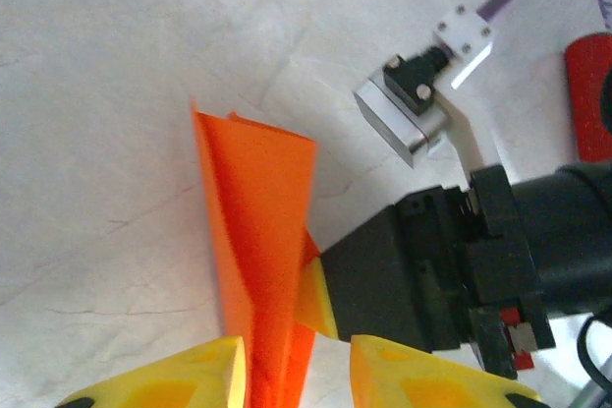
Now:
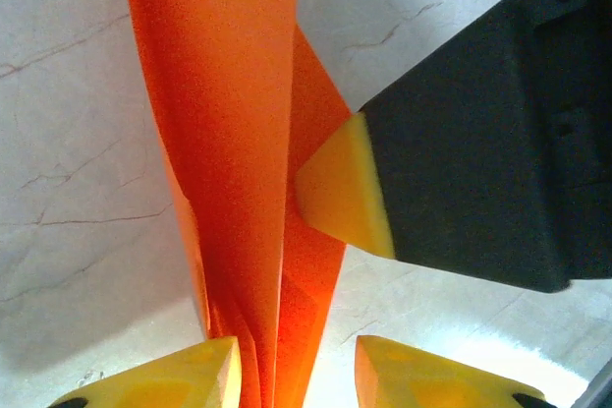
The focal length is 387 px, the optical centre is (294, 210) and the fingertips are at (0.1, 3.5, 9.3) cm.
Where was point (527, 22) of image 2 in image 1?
[399, 215]
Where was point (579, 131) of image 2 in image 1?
[428, 271]
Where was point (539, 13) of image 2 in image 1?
[405, 211]
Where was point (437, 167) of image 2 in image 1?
[359, 288]
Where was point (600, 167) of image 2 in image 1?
[437, 288]
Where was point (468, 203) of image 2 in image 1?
[372, 306]
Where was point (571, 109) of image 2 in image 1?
[424, 259]
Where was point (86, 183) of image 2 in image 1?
[156, 289]
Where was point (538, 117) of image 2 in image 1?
[404, 262]
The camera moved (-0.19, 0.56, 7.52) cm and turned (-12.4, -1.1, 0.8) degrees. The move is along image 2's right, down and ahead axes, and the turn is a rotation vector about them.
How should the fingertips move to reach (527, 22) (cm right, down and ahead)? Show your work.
Match in image 1: (399, 215)
Lens distortion: small
With the camera's turn undone = (399, 215) rotated by (12.4, 1.1, -0.8) degrees = (409, 128)
Parallax in x = 409 - 527 = -118 px
Pixels from centre = 409 - 294 = 115 px
Depth = (focal length × move right - pixels from centre × move ahead) / parallax = (387 × (-0.19) - 115 × 7.52) / (-118) = (-73.53 - 864.8) / (-118) = -938.33 / (-118) = 8.0 cm
Right of the camera = (x - centre x) × depth / focal length = (527 - 294) × 8.0 / 387 = 4.8 cm
Down from the camera = (y - centre y) × depth / focal length = (22 - 210) × 8.0 / 387 = -3.9 cm
From the fingertips = (right, down, depth) - fingertips = (4.8, -3.9, 8.0) - (0.1, 3.5, 9.3) = (4.7, -7.4, -1.3) cm
Between the fingers? no
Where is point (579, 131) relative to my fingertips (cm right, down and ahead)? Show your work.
Match in image 1: (428, 271)
Lens distortion: small
With the camera's turn undone = (428, 271) rotated by (12.4, 1.1, -0.8) degrees = (435, 185)
Parallax in x = 435 - 579 = -144 px
Pixels from centre = 435 - 294 = 141 px
Depth = (focal length × move right - pixels from centre × move ahead) / parallax = (387 × (-0.19) - 141 × 7.52) / (-144) = (-73.53 - 1060.32) / (-144) = -1133.85 / (-144) = 7.9 cm
Right of the camera = (x - centre x) × depth / focal length = (579 - 294) × 7.9 / 387 = 5.8 cm
Down from the camera = (y - centre y) × depth / focal length = (131 - 210) × 7.9 / 387 = -1.6 cm
From the fingertips = (right, down, depth) - fingertips = (5.8, -1.6, 7.9) - (0.1, 3.5, 9.3) = (5.7, -5.1, -1.4) cm
Between the fingers? no
